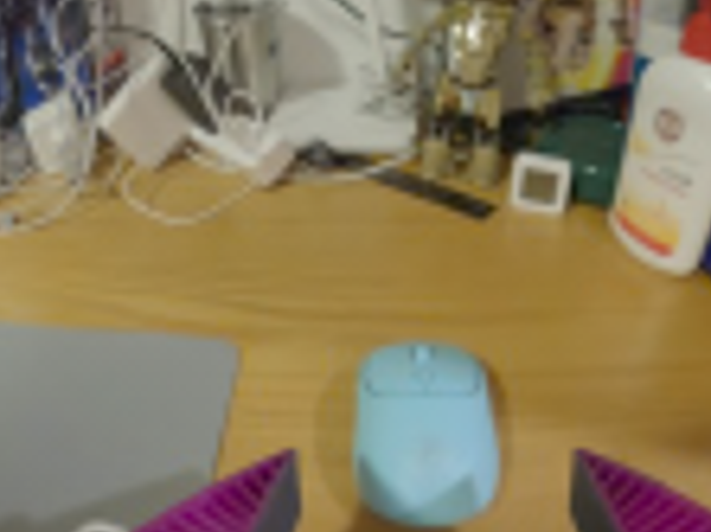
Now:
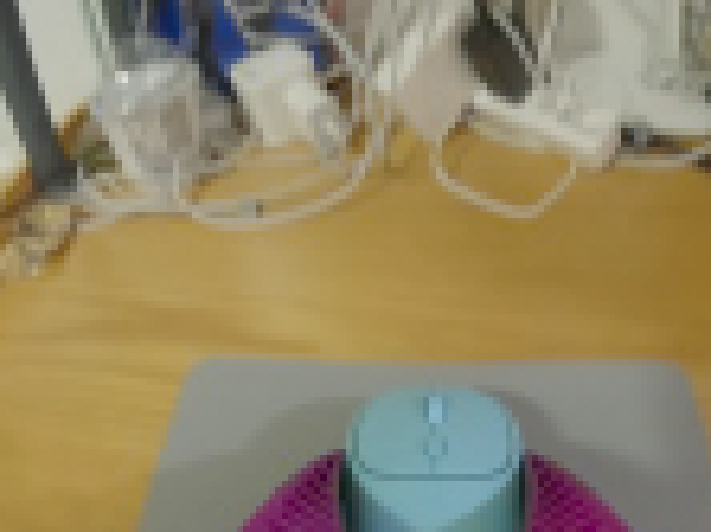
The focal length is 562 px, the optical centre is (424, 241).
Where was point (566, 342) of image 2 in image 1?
[156, 319]
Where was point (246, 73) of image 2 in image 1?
[33, 117]
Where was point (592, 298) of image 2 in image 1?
[197, 286]
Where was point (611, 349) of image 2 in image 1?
[188, 326]
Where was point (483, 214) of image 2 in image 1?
[155, 223]
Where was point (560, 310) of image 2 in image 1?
[166, 295]
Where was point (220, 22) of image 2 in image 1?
[24, 76]
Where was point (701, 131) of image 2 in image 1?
[396, 147]
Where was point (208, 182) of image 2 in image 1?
out of view
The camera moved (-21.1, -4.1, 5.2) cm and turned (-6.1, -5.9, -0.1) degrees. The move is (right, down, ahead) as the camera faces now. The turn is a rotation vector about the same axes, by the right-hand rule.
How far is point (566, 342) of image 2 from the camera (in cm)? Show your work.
Match in image 1: (156, 319)
Lens distortion: too large to triangulate
Estimated depth ≈ 29.0 cm
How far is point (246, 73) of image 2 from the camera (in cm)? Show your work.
Match in image 1: (33, 117)
Lens distortion: too large to triangulate
Estimated depth ≈ 43.6 cm
